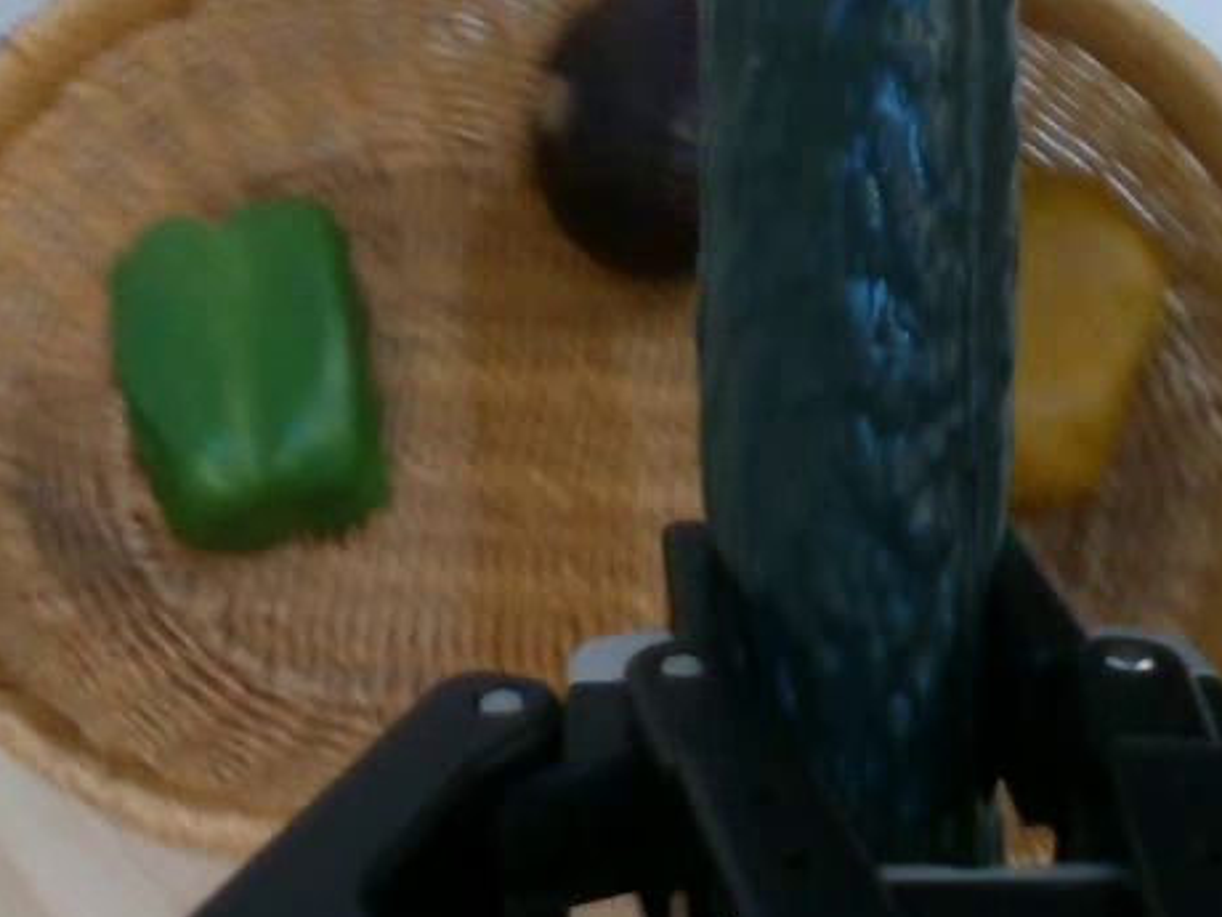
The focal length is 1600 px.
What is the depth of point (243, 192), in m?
0.47
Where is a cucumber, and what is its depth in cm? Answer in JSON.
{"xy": [856, 261], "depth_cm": 15.1}
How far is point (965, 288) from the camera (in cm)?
15.4
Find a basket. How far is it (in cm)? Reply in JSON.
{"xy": [17, 578], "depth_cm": 40.7}
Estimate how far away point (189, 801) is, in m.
0.35
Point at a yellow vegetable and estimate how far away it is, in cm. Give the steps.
Location: (1077, 352)
Opposite edges: (1089, 495), (1098, 184)
Size in the image = sqrt((1098 - 1089)^2 + (495 - 184)^2) = 311 px
Physical size ≈ 7.9 cm
Distance = focal length * physical size / size in the image = 1600 * 7.9 / 311 = 40.6 cm
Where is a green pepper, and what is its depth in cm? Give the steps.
Location: (248, 368)
Opposite edges: (218, 219), (275, 546)
Size in the image = sqrt((275 - 218)^2 + (546 - 219)^2) = 332 px
Physical size ≈ 8.4 cm
Distance = focal length * physical size / size in the image = 1600 * 8.4 / 332 = 40.5 cm
